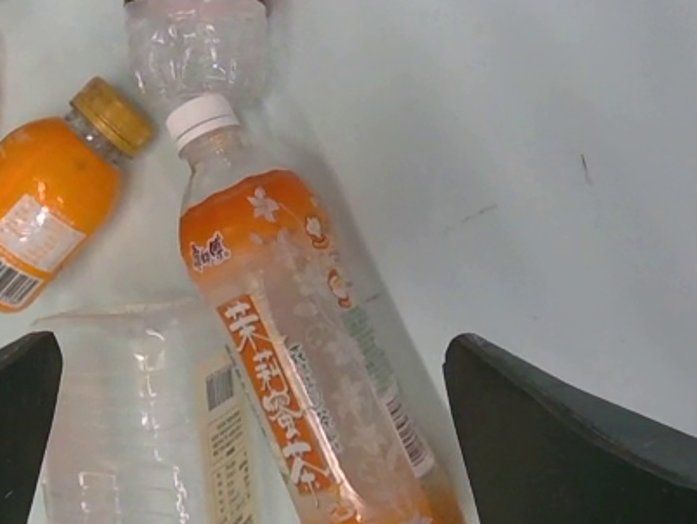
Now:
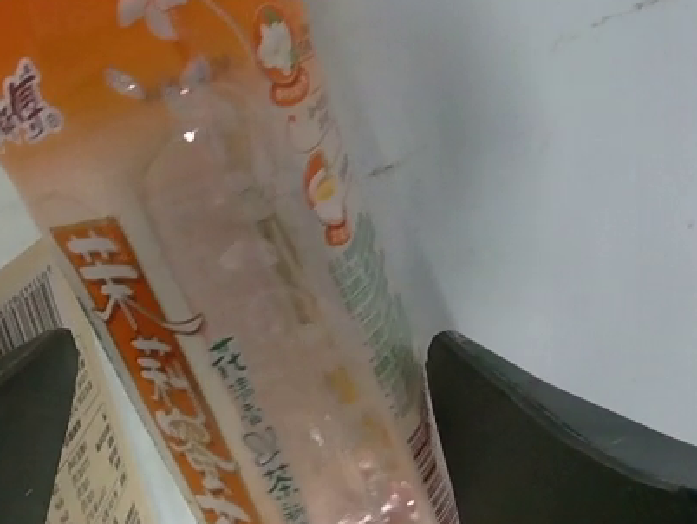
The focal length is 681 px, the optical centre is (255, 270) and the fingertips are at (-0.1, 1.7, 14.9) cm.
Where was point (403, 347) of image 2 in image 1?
[383, 365]
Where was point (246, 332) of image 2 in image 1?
[305, 343]
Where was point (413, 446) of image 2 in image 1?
[390, 408]
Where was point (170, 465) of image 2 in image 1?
[270, 438]
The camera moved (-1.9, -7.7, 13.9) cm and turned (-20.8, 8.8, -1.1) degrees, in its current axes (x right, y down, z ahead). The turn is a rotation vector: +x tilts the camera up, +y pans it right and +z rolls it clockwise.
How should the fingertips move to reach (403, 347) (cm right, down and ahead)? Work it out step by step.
Match in image 1: (383, 365)
Lens distortion: small
Corrected for the turn = (383, 365) rotated by (20.8, -8.8, 1.1) degrees = (278, 116)
Parallax in y = 116 - 347 = -231 px
Pixels from centre = 116 - 270 = -154 px
Depth = (focal length × move down - pixels from centre × move ahead) / parallax = (681 × (-7.7) - (-154) × 13.9) / (-231) = (-5243.7 - (-2140.6)) / (-231) = -3103.1 / (-231) = 13.4 cm
Right of the camera = (x - centre x) × depth / focal length = (403 - 255) × 13.4 / 681 = 2.9 cm
Down from the camera = (y - centre y) × depth / focal length = (347 - 270) × 13.4 / 681 = 1.5 cm
From the fingertips = (right, down, depth) - fingertips = (2.9, 1.5, 13.4) - (-0.1, 1.7, 14.9) = (3.0, -0.2, -1.5) cm
Would closing now pinch that exact spot? maybe
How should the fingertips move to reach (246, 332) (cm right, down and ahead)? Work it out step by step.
Match in image 1: (305, 343)
Lens distortion: small
Corrected for the turn = (305, 343) rotated by (20.8, -8.8, 1.1) degrees = (200, 91)
Parallax in y = 91 - 332 = -241 px
Pixels from centre = 91 - 270 = -179 px
Depth = (focal length × move down - pixels from centre × move ahead) / parallax = (681 × (-7.7) - (-179) × 13.9) / (-241) = (-5243.7 - (-2488.1)) / (-241) = -2755.6 / (-241) = 11.4 cm
Right of the camera = (x - centre x) × depth / focal length = (246 - 255) × 11.4 / 681 = -0.2 cm
Down from the camera = (y - centre y) × depth / focal length = (332 - 270) × 11.4 / 681 = 1.0 cm
From the fingertips = (right, down, depth) - fingertips = (-0.2, 1.0, 11.4) - (-0.1, 1.7, 14.9) = (-0.1, -0.7, -3.5) cm
Would closing now pinch that exact spot? no
